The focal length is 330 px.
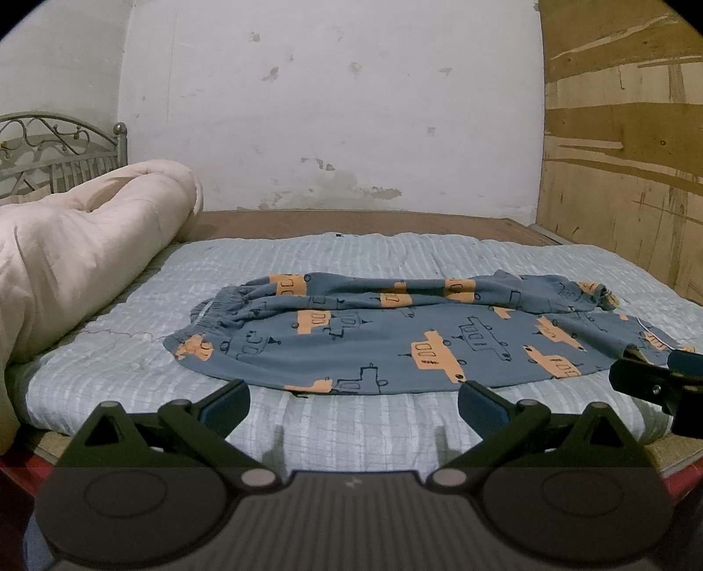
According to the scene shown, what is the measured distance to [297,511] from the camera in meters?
0.049

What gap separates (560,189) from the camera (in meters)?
1.252

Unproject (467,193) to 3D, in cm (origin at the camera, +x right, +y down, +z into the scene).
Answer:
(56.4, -55.6, 150.0)

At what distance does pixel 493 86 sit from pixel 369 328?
1.605 metres

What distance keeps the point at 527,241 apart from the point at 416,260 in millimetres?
711

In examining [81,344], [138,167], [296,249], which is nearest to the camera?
[81,344]

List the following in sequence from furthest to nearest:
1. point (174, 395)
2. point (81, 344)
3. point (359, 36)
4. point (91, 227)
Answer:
1. point (359, 36)
2. point (91, 227)
3. point (81, 344)
4. point (174, 395)

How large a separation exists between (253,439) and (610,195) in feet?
4.425

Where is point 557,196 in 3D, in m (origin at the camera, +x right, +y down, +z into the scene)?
(0.980, -0.520, 1.293)

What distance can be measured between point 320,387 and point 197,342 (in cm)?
13.8

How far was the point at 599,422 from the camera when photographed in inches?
2.86

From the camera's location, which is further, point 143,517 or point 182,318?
point 182,318

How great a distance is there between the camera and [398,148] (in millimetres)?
1425

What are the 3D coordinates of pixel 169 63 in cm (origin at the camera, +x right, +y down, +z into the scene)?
(-101.2, -131.6, 119.3)

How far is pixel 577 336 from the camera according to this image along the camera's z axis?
0.313 m

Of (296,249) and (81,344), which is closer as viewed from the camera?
(81,344)

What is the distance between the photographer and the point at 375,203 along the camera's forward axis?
154.1cm

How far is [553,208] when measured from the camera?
133.6 centimetres

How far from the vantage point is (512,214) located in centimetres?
153.1

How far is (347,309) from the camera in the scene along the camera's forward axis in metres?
0.371

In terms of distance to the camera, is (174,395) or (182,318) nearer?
(174,395)

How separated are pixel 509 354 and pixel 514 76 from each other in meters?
1.675

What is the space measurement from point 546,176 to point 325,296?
1.563m
